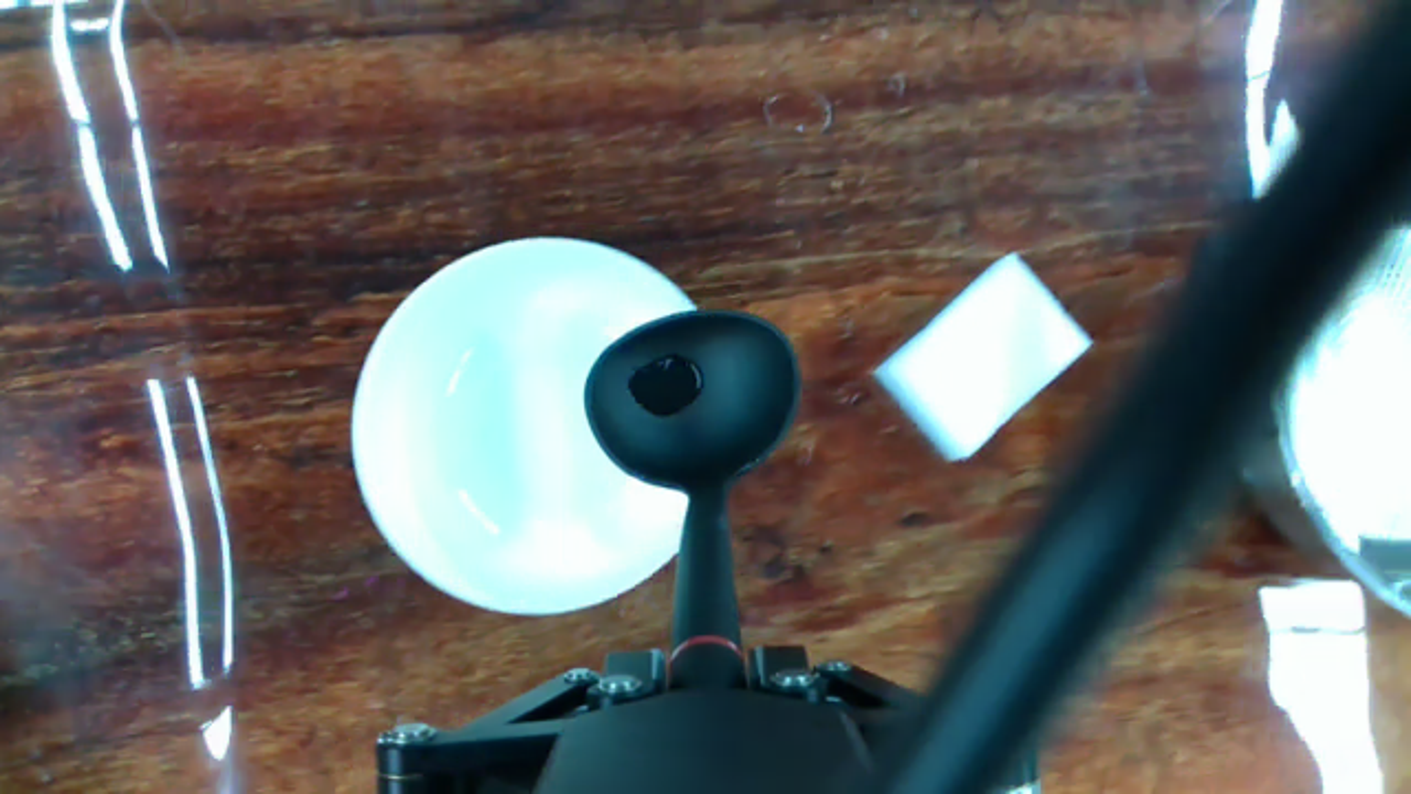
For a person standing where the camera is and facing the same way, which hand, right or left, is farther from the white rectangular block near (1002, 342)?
left

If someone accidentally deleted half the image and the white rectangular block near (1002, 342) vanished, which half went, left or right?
right

